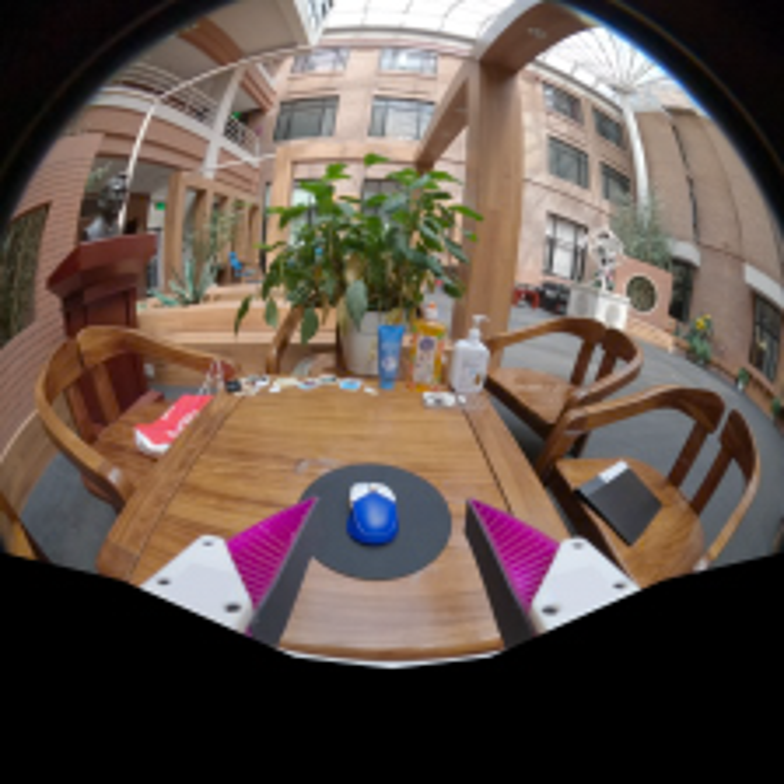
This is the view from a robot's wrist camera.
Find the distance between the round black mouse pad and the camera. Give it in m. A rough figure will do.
about 0.41 meters
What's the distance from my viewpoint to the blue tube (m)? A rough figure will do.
about 0.72 meters
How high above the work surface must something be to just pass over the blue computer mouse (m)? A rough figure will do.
about 0.04 meters
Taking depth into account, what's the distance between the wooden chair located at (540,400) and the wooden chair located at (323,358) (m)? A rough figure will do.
about 1.01 meters
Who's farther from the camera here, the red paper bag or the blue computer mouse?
the red paper bag
